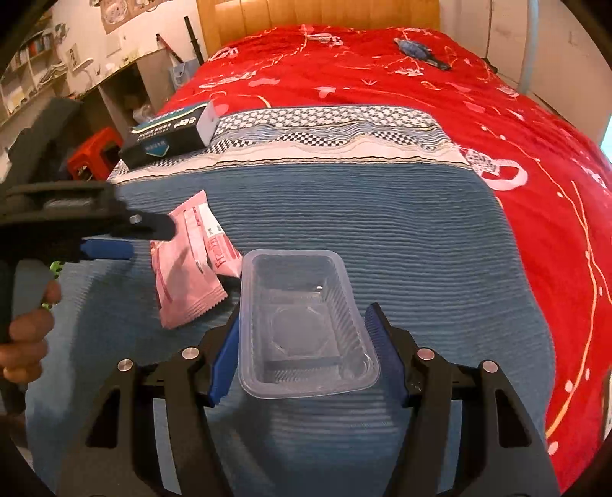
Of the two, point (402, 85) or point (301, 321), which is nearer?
point (301, 321)

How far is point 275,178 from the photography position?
241mm

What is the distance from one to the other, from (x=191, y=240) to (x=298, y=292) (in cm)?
10.5

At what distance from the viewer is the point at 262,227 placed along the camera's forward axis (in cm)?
20.1

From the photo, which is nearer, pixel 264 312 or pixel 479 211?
pixel 264 312

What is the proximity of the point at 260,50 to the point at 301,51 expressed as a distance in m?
0.230

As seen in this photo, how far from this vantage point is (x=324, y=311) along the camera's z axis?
0.122 m

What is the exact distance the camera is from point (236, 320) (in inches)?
3.75

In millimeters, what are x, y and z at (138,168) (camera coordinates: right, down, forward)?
(-293, -135, 312)

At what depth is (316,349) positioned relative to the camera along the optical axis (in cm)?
11.0

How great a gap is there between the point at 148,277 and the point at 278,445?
0.174 m

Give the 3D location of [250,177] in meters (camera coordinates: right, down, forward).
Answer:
(-0.063, -0.075, 0.245)

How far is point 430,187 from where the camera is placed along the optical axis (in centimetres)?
21.6

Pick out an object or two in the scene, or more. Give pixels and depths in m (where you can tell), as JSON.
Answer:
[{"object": "clear plastic tray", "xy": [306, 325]}, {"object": "bed", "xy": [383, 214], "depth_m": 0.198}]

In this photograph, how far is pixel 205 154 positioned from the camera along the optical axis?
0.299 meters

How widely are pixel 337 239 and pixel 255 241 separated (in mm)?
67

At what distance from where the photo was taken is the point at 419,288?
0.505ft

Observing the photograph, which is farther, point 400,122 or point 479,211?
point 400,122
